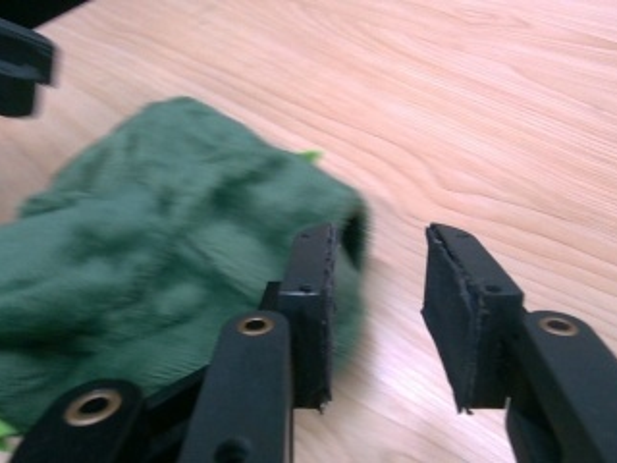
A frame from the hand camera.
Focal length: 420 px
How far away does the spot at pixel x=606, y=238 sit from the point where this was shot, in inches? Leave out the unit. Answer: 6.8
which one closer to camera, the spot at pixel x=550, y=143 or the spot at pixel x=274, y=132? Answer: spot at pixel x=550, y=143
camera distance: the spot at pixel x=536, y=265 less than the spot at pixel x=166, y=436? Write 1 for yes and 0 for no. Answer: 0
The spot at pixel x=563, y=217 — depth, in inches? Leave out the unit. Answer: 7.3
Camera distance of the spot at pixel x=590, y=257, in inches? Leave out the unit. Answer: 6.7
